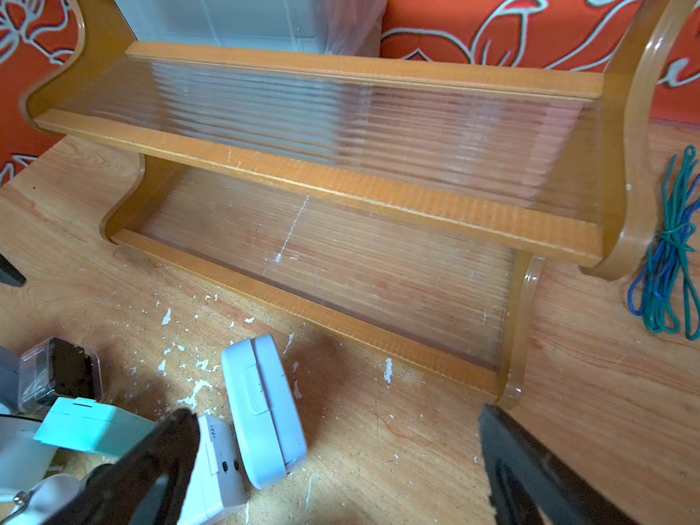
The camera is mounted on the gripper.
In the comparison between pixel x=473, y=447 and pixel x=435, y=322, the closer to the camera is pixel x=473, y=447.
The depth of pixel x=180, y=320 is 33 centimetres.
Comparing how far pixel x=232, y=270 and pixel x=35, y=382 are from the camera, the farther is pixel x=232, y=270.
Pixel x=589, y=461 sits 24 centimetres from the camera.
A string stretched from pixel x=232, y=270 to pixel x=589, y=461 would measure 37 centimetres.
Going straight from pixel x=35, y=382 to pixel x=435, y=322 covers 37 centimetres.
The camera sees pixel x=631, y=72 at a depth of 16 centimetres.
